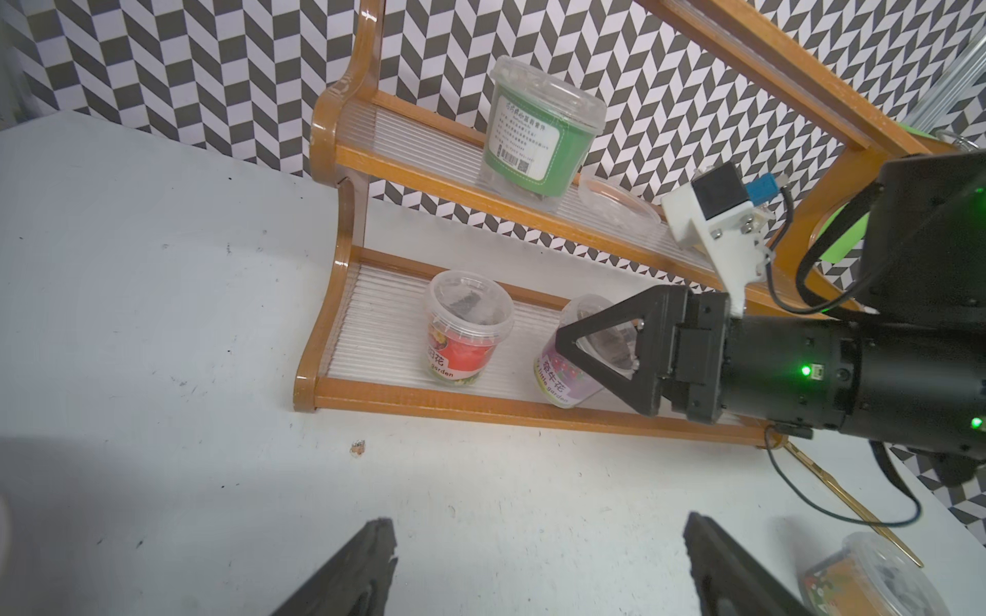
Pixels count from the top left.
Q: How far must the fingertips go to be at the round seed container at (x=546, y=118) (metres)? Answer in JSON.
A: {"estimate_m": 0.202}
